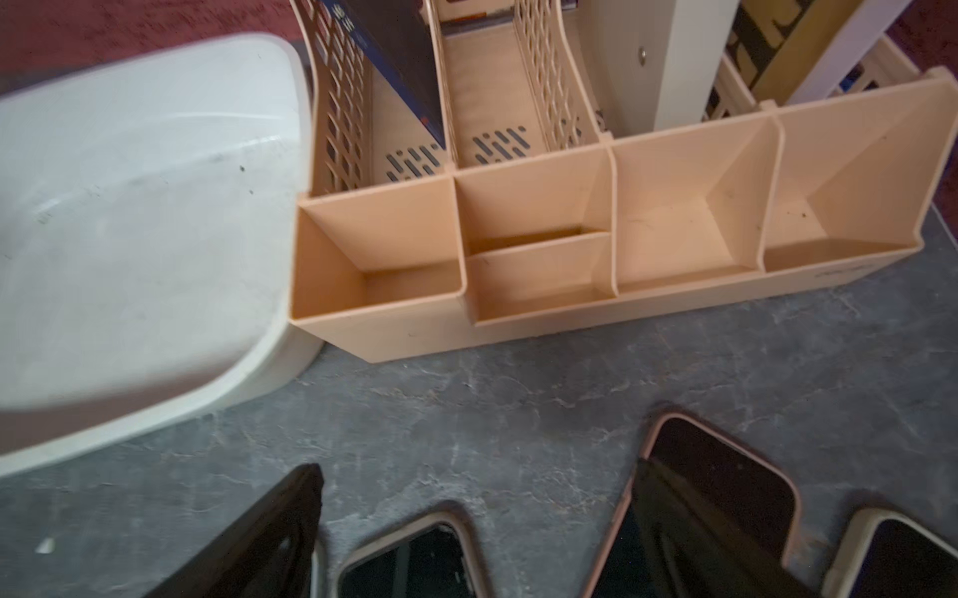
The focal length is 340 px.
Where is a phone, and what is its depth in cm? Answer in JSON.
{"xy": [420, 561], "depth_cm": 19.1}
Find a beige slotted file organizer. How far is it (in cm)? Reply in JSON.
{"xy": [590, 237], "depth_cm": 18.5}
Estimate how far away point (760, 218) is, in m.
0.19
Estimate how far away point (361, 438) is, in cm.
22.5
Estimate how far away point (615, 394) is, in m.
0.21
